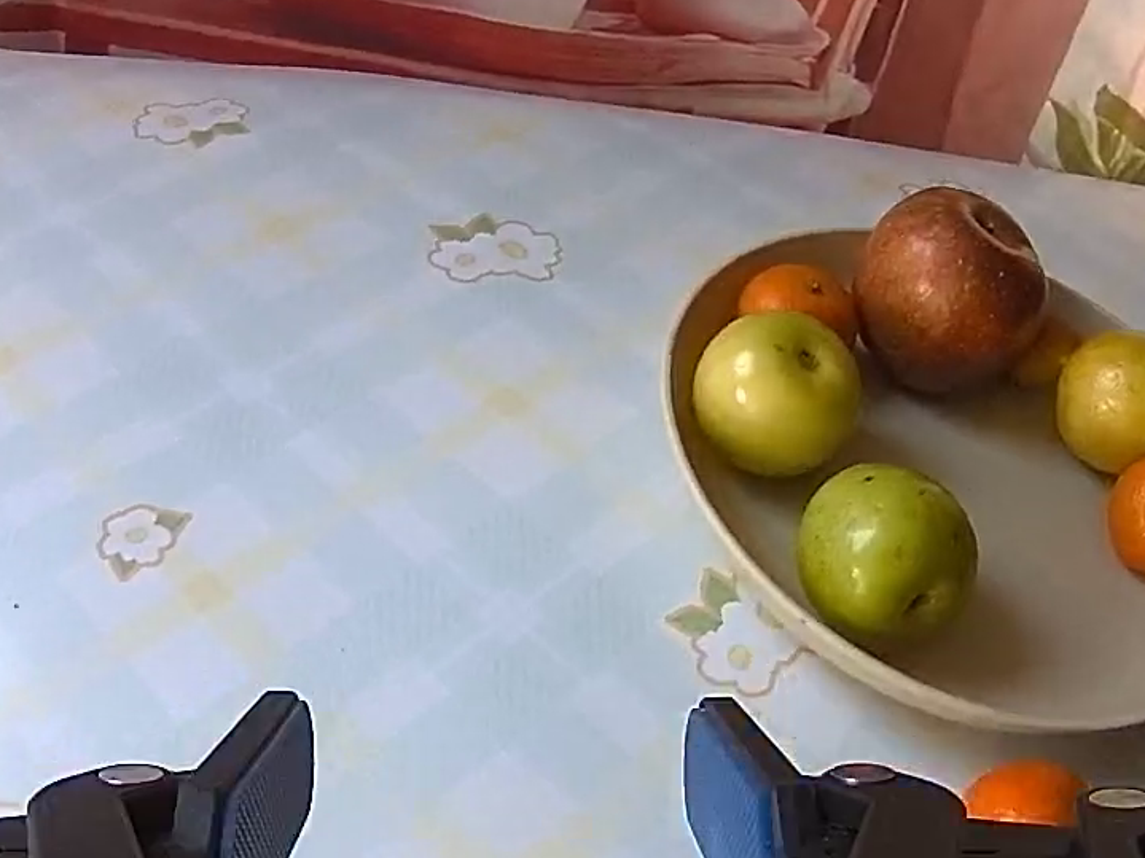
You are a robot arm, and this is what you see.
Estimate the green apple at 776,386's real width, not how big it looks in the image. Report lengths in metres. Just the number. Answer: 0.046
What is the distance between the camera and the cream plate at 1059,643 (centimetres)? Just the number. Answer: 30.2
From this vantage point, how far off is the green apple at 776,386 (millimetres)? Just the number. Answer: 307
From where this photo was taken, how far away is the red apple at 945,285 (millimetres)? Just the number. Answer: 331
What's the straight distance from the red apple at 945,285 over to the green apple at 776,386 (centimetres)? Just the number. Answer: 7.0
